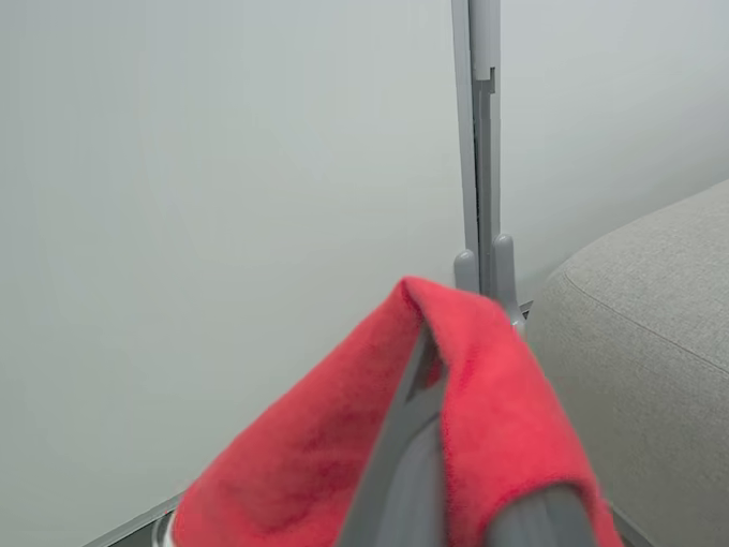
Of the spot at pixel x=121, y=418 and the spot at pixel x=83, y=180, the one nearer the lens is the spot at pixel x=83, y=180.
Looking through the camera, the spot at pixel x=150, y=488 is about 700mm away.
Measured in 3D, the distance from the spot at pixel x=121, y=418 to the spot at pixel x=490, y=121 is 596mm.
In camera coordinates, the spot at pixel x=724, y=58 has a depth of 926mm.
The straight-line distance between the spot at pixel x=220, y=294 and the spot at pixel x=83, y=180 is 179mm.
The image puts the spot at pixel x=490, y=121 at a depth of 732mm.
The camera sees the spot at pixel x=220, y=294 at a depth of 645mm.
